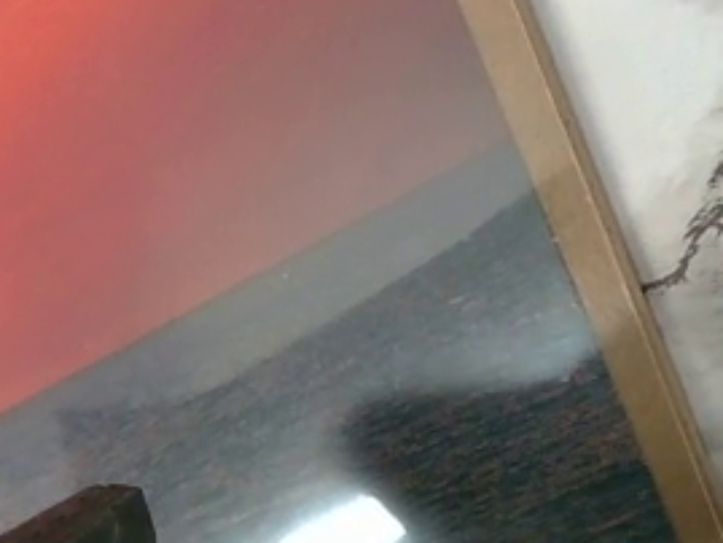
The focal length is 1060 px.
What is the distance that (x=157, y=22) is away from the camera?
0.196m

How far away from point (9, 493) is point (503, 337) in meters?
0.111

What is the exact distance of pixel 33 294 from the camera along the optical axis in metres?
0.211

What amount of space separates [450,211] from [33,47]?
3.62 inches

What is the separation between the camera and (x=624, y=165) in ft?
0.511

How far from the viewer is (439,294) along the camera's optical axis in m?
0.169

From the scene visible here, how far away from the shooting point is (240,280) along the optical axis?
0.188 metres

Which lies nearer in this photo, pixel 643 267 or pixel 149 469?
pixel 643 267

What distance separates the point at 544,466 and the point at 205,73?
9.0 cm

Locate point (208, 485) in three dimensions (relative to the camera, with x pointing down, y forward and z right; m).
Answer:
(0.038, 0.191, -0.027)

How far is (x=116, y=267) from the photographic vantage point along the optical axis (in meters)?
0.201

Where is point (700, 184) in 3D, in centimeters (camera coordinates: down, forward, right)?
(-1.3, 15.0, 4.9)

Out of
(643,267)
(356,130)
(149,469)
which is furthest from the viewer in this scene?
(149,469)

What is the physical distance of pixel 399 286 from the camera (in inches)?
6.80

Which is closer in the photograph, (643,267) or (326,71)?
(643,267)

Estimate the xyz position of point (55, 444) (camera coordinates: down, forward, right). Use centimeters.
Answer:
(3.4, 20.9, -5.9)

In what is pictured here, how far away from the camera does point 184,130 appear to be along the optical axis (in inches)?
7.63

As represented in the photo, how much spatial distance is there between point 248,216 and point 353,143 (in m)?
0.024

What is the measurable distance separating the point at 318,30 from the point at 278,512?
8.2 cm

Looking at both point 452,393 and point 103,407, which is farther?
point 103,407

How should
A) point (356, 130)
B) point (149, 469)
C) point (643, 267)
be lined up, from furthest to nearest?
point (149, 469)
point (356, 130)
point (643, 267)

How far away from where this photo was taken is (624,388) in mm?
154
